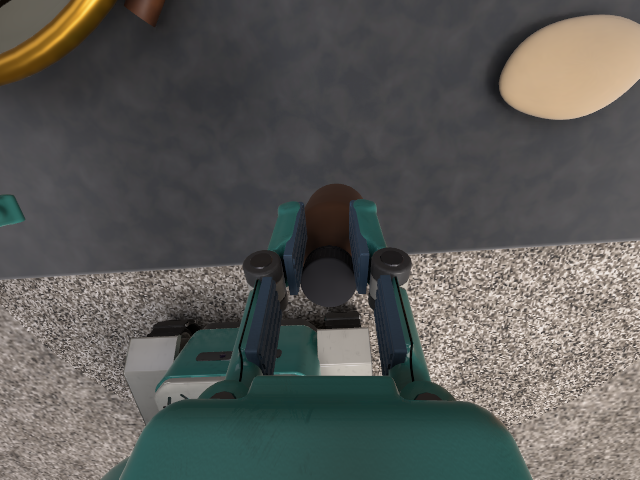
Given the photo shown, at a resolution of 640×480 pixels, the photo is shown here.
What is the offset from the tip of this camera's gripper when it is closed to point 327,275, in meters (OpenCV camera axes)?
(0.000, 0.019, -0.008)

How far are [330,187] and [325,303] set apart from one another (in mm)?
114

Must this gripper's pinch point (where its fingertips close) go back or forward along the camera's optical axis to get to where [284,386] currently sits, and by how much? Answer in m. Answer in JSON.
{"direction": "back", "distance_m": 0.078}

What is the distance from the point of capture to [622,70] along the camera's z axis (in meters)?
0.384

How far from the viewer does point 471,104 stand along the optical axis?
44.7cm

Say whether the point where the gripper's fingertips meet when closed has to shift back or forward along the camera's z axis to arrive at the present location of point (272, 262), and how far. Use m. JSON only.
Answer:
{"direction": "back", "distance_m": 0.033}

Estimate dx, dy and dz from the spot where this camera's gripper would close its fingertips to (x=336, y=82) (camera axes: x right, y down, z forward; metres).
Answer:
(0.024, -0.258, 0.308)

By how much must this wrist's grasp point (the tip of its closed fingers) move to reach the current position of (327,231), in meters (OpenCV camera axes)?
(0.001, -0.003, 0.017)

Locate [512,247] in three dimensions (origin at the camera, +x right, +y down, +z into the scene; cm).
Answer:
(38.2, 1.5, 53.3)

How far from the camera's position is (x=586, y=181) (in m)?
0.482

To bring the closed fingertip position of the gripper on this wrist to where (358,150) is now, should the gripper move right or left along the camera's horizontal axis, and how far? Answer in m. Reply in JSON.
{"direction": "right", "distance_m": 0.065}

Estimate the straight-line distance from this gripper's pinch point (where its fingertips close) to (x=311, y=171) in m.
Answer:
0.380

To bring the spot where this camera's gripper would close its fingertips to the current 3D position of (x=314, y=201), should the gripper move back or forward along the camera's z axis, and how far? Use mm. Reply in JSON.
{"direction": "forward", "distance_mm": 51}

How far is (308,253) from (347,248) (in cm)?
2.3

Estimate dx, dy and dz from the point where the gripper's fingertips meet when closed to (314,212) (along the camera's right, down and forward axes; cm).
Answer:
(-0.7, -1.5, 3.1)

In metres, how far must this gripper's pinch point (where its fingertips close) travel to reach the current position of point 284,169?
0.388

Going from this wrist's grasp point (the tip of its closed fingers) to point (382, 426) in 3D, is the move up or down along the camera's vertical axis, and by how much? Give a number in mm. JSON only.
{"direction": "down", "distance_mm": 35}

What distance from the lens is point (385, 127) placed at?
465mm

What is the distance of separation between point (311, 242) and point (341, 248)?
23 millimetres

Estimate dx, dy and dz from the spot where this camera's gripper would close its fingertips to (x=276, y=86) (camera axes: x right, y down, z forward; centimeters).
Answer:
(-7.6, -25.5, 31.3)
